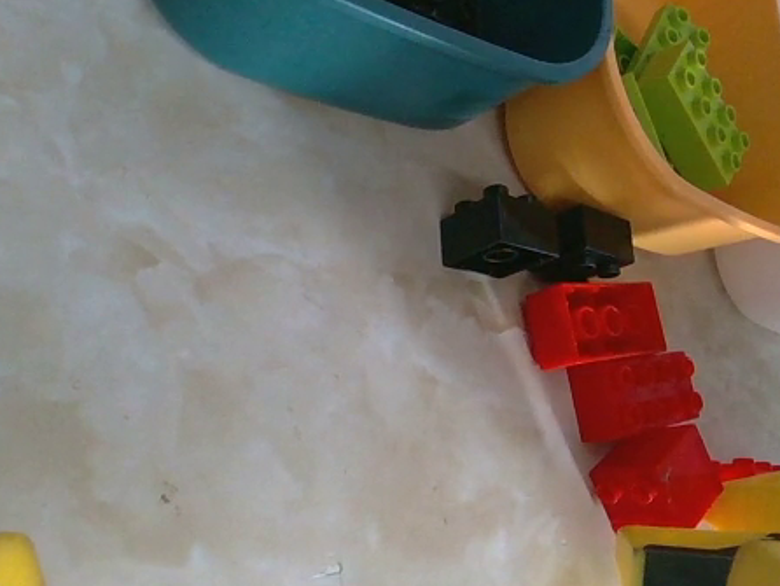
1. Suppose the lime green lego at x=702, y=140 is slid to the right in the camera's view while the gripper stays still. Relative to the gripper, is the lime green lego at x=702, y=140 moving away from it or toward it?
away from it
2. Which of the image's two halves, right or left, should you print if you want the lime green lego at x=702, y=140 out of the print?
left
